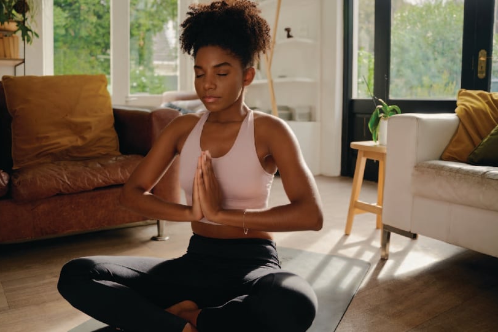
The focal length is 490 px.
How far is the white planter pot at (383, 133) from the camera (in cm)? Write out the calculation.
Edges: (383, 117), (381, 145)
Real size ≈ 15.1 cm
Size in pixels = √((383 − 381)² + (145 − 117)²) = 28 px
Distance from the camera = focal length × real size / size in pixels = 490 × 15.1 / 28 = 264.2 cm
